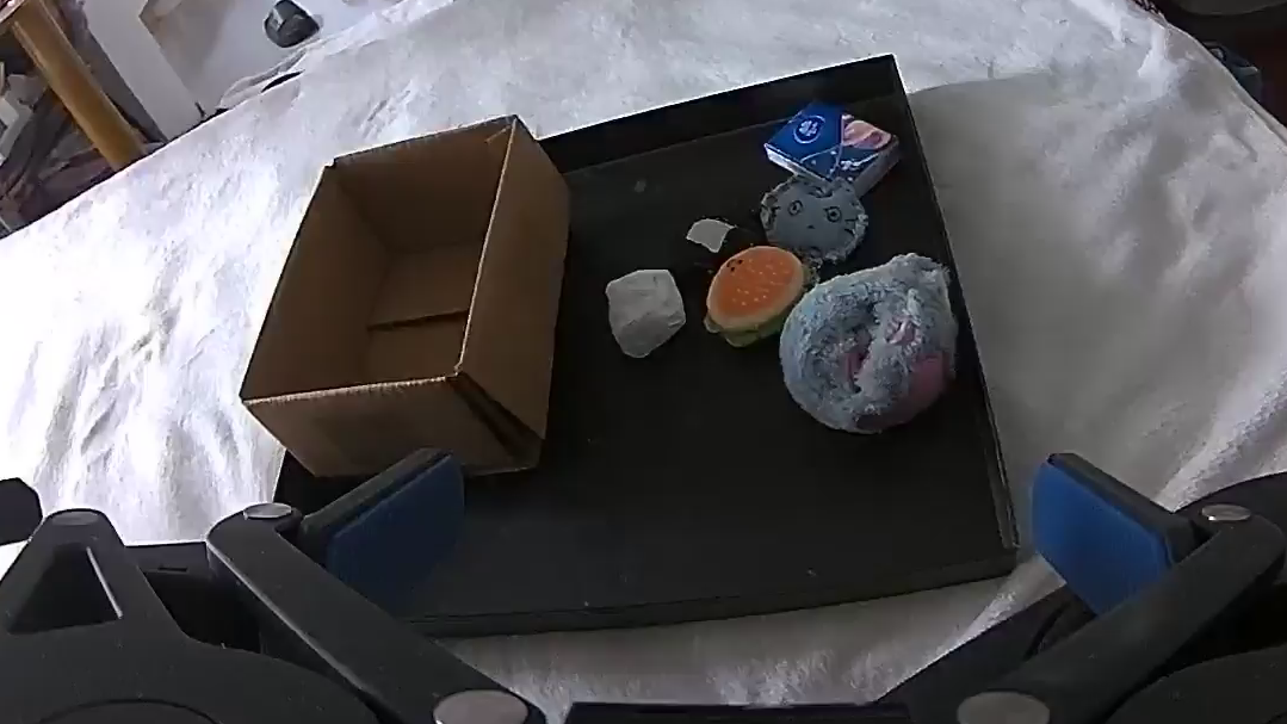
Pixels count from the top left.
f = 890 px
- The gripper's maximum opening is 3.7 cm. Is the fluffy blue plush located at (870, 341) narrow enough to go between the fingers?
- no
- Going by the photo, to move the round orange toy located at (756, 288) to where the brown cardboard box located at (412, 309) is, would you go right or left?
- left
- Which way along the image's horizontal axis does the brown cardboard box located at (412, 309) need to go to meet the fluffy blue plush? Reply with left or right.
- right
